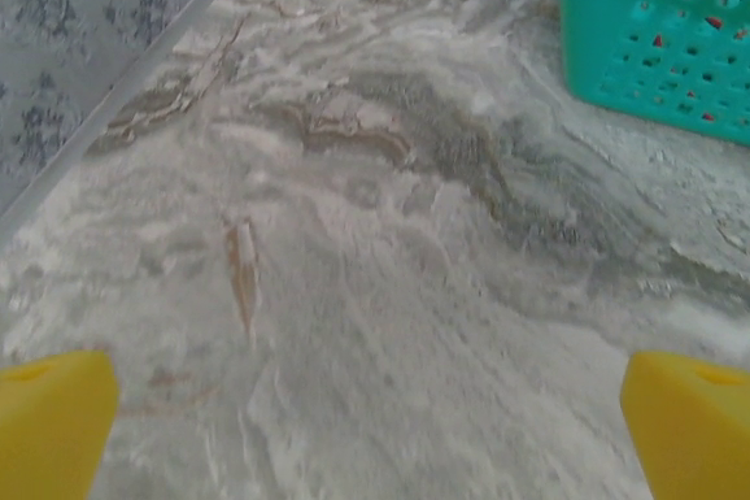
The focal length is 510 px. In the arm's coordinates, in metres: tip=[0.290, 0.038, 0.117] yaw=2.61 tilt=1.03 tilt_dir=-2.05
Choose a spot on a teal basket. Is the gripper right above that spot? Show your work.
Teal basket: pixel (666, 9)
Spot straight below the gripper: (391, 449)
Error right in the picture ~ 0.099 m
Error up in the picture ~ 0.120 m
Picture right, in the arm's axes = (cos(yaw), sin(yaw)) = (cos(2.61), sin(2.61)) = (-0.862, 0.507)
Picture up, in the arm's axes = (-sin(yaw), cos(yaw)) = (-0.507, -0.862)
Move = error right * picture right + error up * picture up = 0.099 * (-0.862, 0.507) + 0.120 * (-0.507, -0.862) = (-0.146, -0.053) m
New position = tip + move = (0.290, 0.038) + (-0.146, -0.053) = (0.144, -0.015) m
Distance to move = sqrt((-0.146)**2 + (-0.053)**2) = 0.155 m
Lined up (within 0.02 m)? 0.155 >= 0.02, so no
